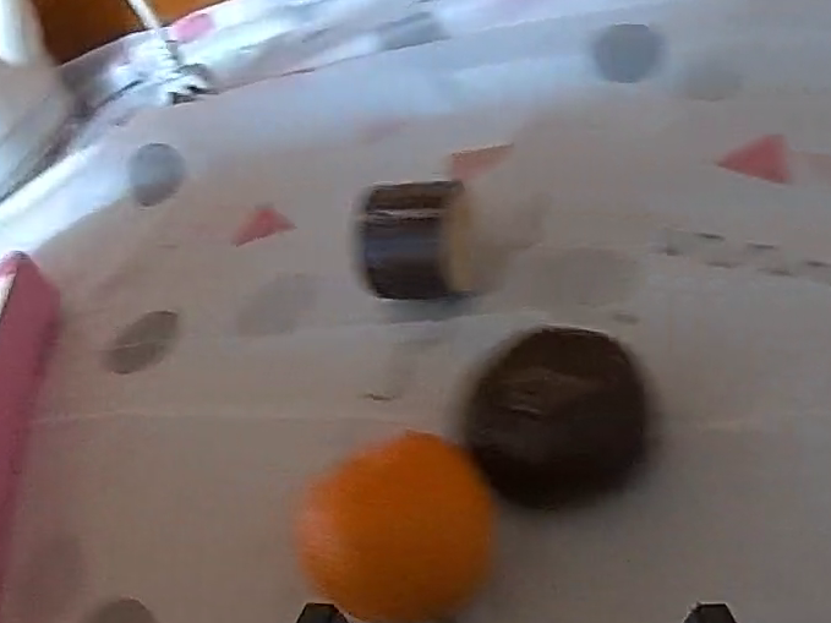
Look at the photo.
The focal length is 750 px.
### Which of the dark round fruit at (561, 411) or the round orange fruit at (397, 528) could be slid left, as the camera sees it, without getting any closer to the other?
(a) the round orange fruit
(b) the dark round fruit
(a)

### Which is horizontally closer to the left edge of the image, the dark round fruit at (561, 411) or the round orange fruit at (397, 528)?
(a) the dark round fruit
(b) the round orange fruit
(b)

